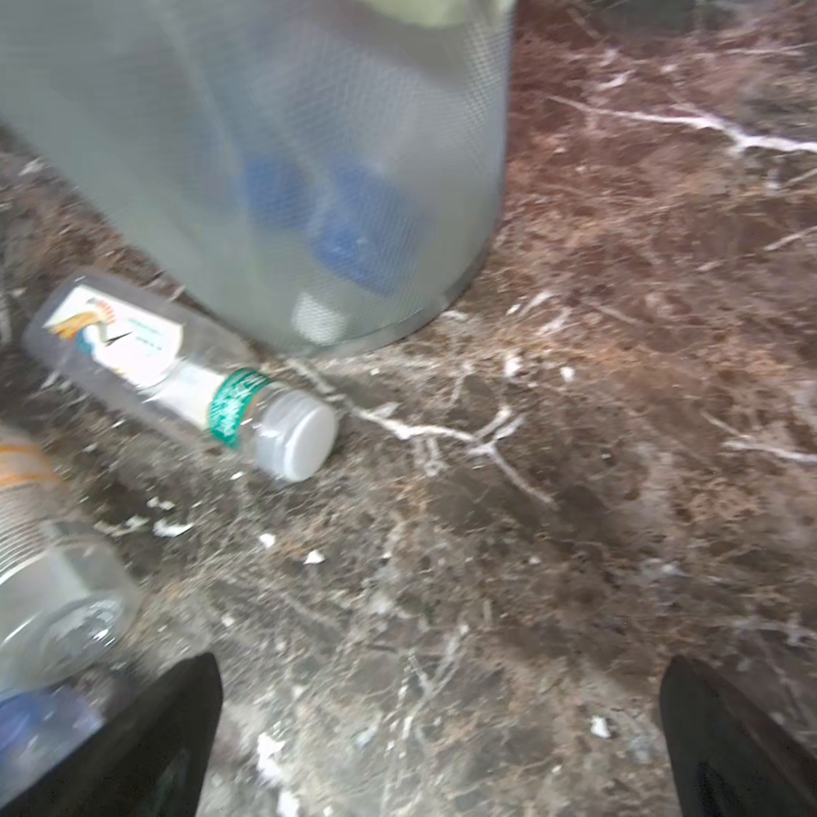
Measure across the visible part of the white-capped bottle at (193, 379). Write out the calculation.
True size: about 16.8 cm
Endpoints: (43, 305), (331, 448)
Size in the image = sqrt((331 - 43)^2 + (448 - 305)^2) = 322 px
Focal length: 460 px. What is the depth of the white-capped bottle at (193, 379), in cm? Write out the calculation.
Depth = focal length * true size / size in the image = 460 * 16.8 / 322 = 24.0 cm
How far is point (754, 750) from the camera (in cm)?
6.6
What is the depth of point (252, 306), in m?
0.235
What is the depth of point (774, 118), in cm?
29.5
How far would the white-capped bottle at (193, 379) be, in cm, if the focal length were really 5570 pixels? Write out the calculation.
Depth = focal length * true size / size in the image = 5570 * 16.8 / 322 = 290.6 cm
